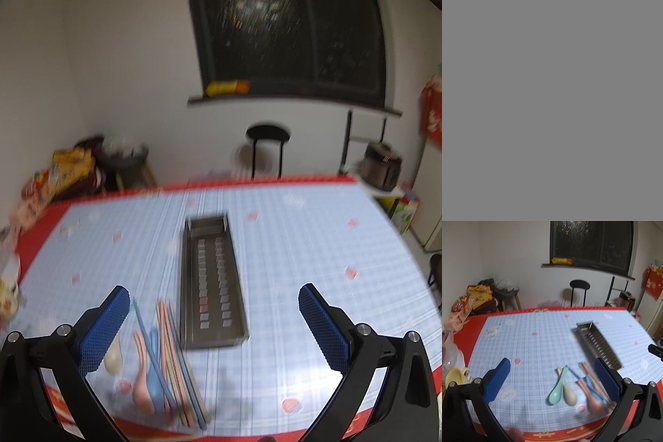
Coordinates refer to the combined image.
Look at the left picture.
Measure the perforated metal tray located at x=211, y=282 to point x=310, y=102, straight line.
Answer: approx. 1255 mm
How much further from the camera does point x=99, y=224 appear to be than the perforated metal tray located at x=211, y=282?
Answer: approx. 176 mm
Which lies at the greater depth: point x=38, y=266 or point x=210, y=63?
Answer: point x=210, y=63
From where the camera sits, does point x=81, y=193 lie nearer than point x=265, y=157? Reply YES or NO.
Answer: YES
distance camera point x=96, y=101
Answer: approx. 1030 mm
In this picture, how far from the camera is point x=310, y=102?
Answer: approx. 1077 mm
